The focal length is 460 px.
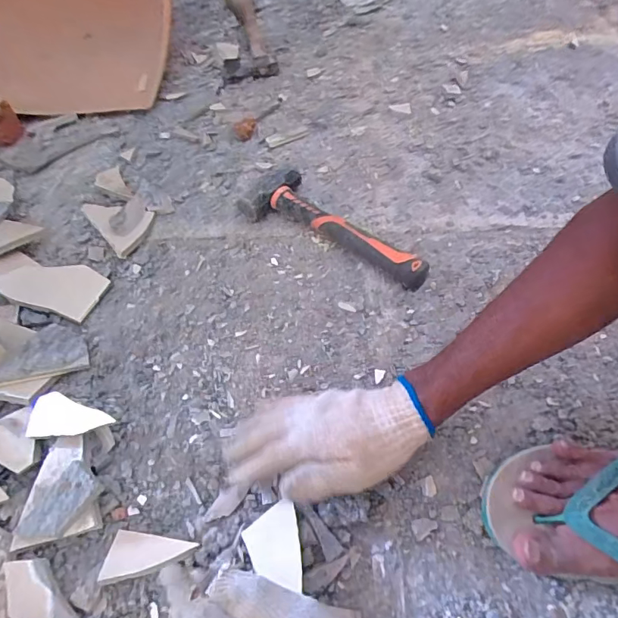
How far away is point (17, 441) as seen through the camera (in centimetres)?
47.6

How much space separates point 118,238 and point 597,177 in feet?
2.248

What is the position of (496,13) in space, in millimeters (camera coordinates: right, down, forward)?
(397, -626, 980)

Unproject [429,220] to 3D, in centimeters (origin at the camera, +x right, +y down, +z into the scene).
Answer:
(16.8, -12.4, 65.0)

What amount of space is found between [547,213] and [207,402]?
515mm

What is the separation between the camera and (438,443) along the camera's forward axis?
47.2cm

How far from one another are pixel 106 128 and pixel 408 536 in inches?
28.62

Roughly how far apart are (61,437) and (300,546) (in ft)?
0.861

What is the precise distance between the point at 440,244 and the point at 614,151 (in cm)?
31.7

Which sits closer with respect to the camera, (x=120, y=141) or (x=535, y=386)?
(x=535, y=386)

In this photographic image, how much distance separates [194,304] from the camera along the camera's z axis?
0.582m

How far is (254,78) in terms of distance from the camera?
0.813 metres

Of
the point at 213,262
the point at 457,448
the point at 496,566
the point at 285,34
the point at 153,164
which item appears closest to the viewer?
the point at 496,566

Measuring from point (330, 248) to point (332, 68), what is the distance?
0.432m

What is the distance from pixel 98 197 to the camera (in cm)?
68.5

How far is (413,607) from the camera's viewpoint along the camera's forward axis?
0.394 metres

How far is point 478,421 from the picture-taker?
48.2 centimetres

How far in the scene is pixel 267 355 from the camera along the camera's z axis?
1.760ft

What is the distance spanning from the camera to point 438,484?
0.451 metres

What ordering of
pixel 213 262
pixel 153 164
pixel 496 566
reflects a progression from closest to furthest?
pixel 496 566
pixel 213 262
pixel 153 164

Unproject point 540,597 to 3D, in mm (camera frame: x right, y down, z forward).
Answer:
(195, 243, 390)

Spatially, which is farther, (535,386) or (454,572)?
(535,386)
